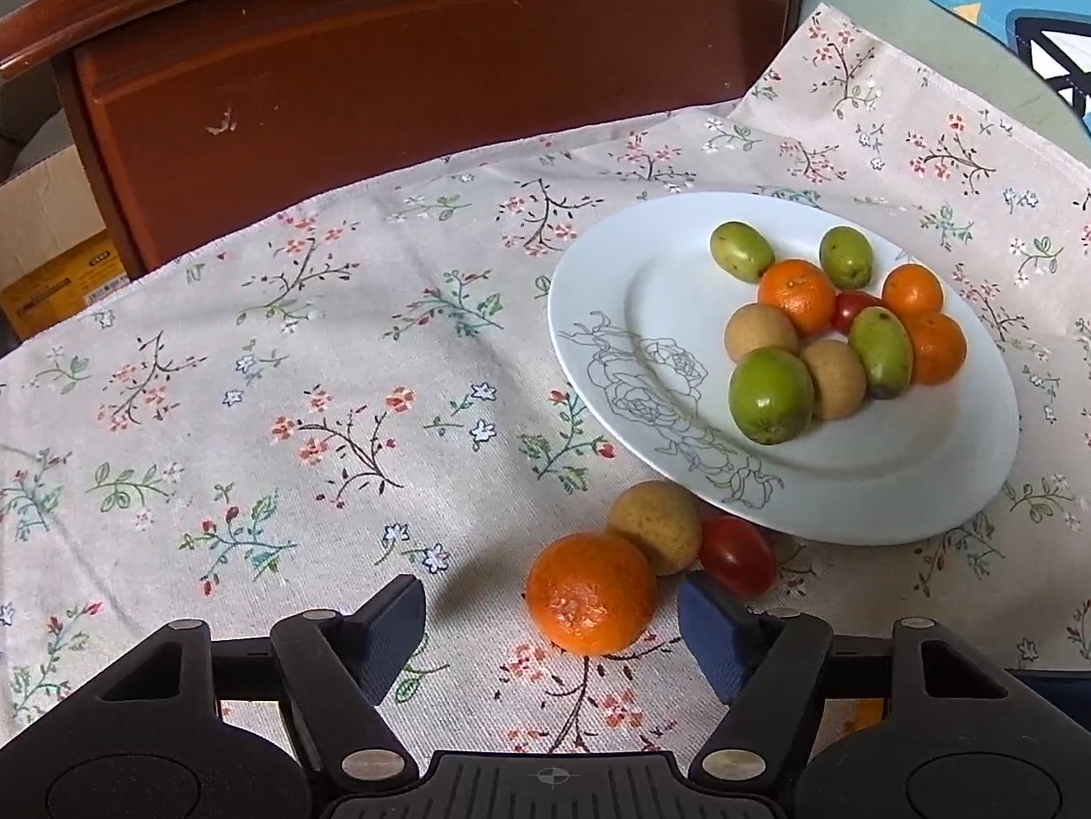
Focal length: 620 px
Q1. In camera depth, does carrying the cherry tomato at (734, 553) to the white plate at (643, 304) take it farther from the lens or closer to the lens?
1: farther
2: closer
A1. 1

Q2. Can you tell me if the orange at (592, 590) is too wide for a gripper that opens to 7.6 centimetres?
1: Yes
2: No
A2. 2

Q3. With respect to the cherry tomato at (734, 553), what is the relative position of the orange at (592, 590) along the camera's left/right, up/down and forward/back axes?
1: left by 4.2 centimetres; down by 0.5 centimetres; back by 1.9 centimetres
2: right by 4.2 centimetres; down by 0.5 centimetres; back by 1.9 centimetres
A3. 1

Q4. To drag the white plate at (643, 304) across to the cherry tomato at (734, 553), does it go up or down in the image?
1: up
2: down
A4. 2

